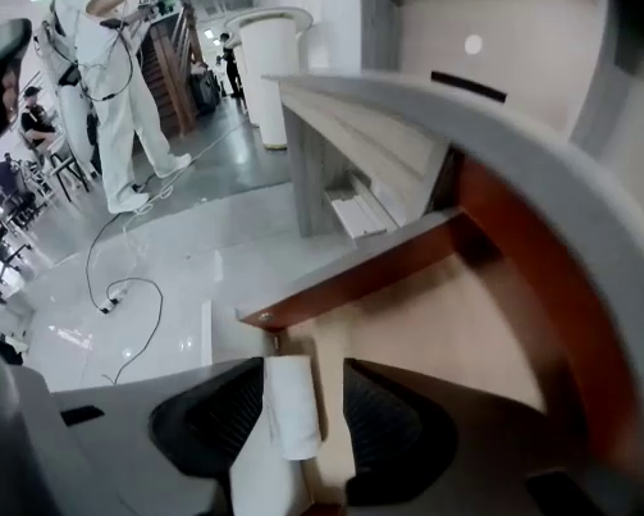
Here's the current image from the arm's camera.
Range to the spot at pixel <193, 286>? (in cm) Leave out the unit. 76
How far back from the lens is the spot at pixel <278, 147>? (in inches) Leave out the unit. 41
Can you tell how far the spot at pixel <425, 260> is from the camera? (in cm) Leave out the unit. 16
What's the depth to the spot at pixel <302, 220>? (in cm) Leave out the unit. 83
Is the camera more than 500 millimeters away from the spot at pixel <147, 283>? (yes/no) Yes
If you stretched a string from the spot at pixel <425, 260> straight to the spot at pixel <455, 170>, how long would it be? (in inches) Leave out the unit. 3
